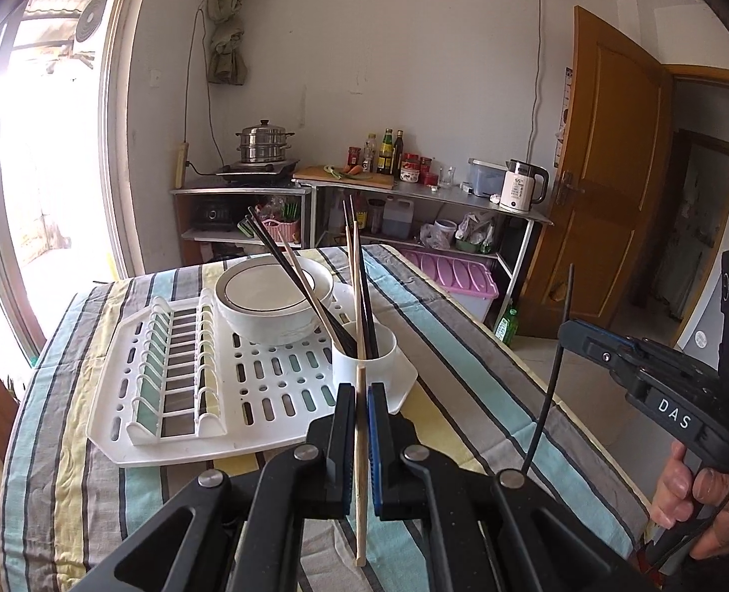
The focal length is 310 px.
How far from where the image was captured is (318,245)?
158.7cm

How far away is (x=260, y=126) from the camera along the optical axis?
4.168 ft

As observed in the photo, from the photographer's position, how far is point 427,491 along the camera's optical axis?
0.06 metres

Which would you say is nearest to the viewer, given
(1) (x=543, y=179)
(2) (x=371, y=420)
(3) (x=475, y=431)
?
(2) (x=371, y=420)

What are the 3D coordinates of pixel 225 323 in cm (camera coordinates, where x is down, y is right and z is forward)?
(3.8, -20.3, 41.6)

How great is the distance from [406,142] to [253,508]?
1.75 m

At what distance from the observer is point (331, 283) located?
0.39m

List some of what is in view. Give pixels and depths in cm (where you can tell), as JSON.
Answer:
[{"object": "pale wooden chopstick", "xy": [361, 473]}, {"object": "white kettle", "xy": [519, 187], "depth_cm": 117.7}, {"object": "white plastic drying rack", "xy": [246, 392], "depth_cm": 31.9}, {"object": "steel steamer pot", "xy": [264, 142], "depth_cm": 130.0}, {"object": "striped tablecloth", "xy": [467, 362], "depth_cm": 40.5}, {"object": "wooden door", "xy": [607, 172], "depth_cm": 111.7}]

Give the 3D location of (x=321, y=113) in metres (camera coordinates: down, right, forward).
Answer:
(-1.019, -0.234, 1.493)

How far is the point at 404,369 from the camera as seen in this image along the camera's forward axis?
1.166 feet

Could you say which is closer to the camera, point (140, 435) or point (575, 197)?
point (140, 435)

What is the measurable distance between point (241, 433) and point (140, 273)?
1359mm

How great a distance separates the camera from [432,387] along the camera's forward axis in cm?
36.1

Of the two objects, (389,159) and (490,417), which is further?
(389,159)

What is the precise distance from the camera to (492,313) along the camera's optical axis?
61.71 inches

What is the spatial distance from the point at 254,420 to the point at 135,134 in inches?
52.74

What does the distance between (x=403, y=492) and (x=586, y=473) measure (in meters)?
0.34

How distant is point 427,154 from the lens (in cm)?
155.0
